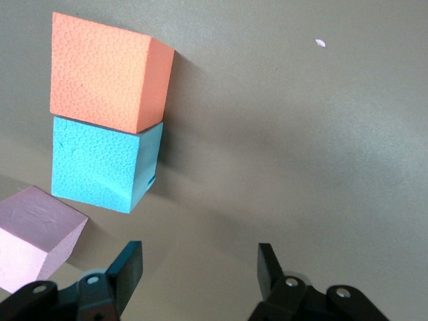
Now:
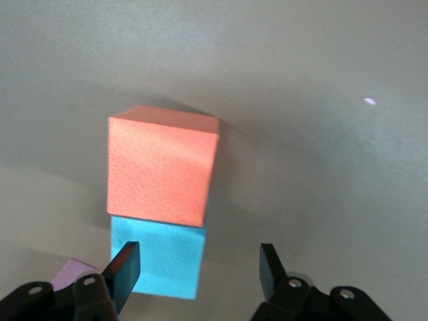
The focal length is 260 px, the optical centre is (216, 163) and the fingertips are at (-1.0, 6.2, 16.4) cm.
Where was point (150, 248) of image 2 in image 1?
[88, 153]
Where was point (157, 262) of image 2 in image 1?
[94, 170]
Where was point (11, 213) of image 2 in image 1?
out of view
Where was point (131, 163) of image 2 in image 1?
[72, 61]
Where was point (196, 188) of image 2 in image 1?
[130, 92]
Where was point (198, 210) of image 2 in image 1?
[132, 115]
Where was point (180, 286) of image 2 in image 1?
[114, 197]
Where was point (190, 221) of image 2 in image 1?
[124, 126]
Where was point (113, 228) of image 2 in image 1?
[55, 130]
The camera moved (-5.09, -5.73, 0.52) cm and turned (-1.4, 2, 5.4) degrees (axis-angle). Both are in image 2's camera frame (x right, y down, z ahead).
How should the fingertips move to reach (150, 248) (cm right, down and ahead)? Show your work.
Match in image 1: (88, 153)
Lens distortion: small
Without the rotation = (88, 153) rotated by (1.4, -2, -5.4) degrees = (76, 159)
Shift in y = 159 - 248 = -89 px
Pixels from centre = 159 - 163 = -4 px
Depth = (focal length × move down - pixels from centre × move ahead) / shift = (260 × (-5.73) - (-4) × 0.52) / (-89) = (-1489.8 - (-2.08)) / (-89) = -1487.72 / (-89) = 16.7 cm
Right of the camera = (x - centre x) × depth / focal length = (150 - 216) × 16.7 / 260 = -4.2 cm
Down from the camera = (y - centre y) × depth / focal length = (248 - 163) × 16.7 / 260 = 5.5 cm
From the fingertips = (right, down, depth) - fingertips = (-4.2, 5.5, 16.7) - (-1.0, 6.2, 16.4) = (-3.2, -0.7, 0.3) cm
Between the fingers? maybe
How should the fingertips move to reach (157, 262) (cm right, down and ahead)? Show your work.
Match in image 1: (94, 170)
Lens distortion: small
Without the rotation = (94, 170) rotated by (1.4, -2, -5.4) degrees = (84, 176)
Shift in y = 176 - 262 = -86 px
Pixels from centre = 176 - 163 = 13 px
Depth = (focal length × move down - pixels from centre × move ahead) / shift = (260 × (-5.73) - 13 × 0.52) / (-86) = (-1489.8 - 6.76) / (-86) = -1496.56 / (-86) = 17.4 cm
Right of the camera = (x - centre x) × depth / focal length = (157 - 216) × 17.4 / 260 = -3.9 cm
Down from the camera = (y - centre y) × depth / focal length = (262 - 163) × 17.4 / 260 = 6.6 cm
From the fingertips = (right, down, depth) - fingertips = (-3.9, 6.6, 17.4) - (-1.0, 6.2, 16.4) = (-2.9, 0.4, 1.0) cm
Between the fingers? maybe
